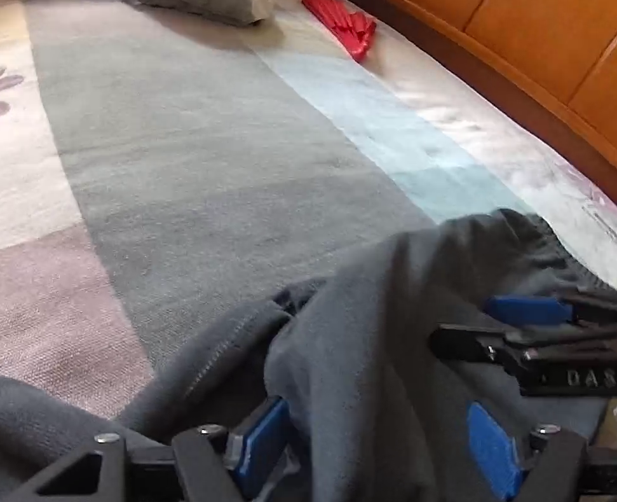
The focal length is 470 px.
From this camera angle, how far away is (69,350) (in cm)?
17.1

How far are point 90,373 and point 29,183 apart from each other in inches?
4.97

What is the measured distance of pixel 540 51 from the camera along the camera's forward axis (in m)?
0.726

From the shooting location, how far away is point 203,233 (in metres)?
0.251

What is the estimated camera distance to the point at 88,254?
0.695ft

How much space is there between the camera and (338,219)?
308mm

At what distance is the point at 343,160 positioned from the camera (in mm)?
374

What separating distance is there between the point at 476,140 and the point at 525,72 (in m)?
0.326

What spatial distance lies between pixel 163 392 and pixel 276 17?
2.024 feet

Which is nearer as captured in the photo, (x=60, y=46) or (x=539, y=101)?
(x=60, y=46)

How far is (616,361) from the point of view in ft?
0.497

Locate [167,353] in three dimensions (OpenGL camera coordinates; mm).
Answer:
(-60, -41, -189)

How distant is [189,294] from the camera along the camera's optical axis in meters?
0.217

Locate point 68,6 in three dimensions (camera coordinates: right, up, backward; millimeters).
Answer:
(-272, 270, -424)

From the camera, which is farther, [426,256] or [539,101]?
[539,101]

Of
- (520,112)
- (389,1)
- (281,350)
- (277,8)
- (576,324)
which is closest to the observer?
(281,350)

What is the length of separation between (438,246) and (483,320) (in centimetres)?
5.4

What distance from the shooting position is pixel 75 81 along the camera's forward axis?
319 mm

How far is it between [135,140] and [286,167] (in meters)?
0.107

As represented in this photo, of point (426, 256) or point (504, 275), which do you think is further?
point (504, 275)

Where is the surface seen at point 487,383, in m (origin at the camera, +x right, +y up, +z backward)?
(0.095, -0.071, -0.234)

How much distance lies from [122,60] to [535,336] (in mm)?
379

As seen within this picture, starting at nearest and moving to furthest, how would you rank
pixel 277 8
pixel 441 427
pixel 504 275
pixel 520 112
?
pixel 441 427 < pixel 504 275 < pixel 277 8 < pixel 520 112
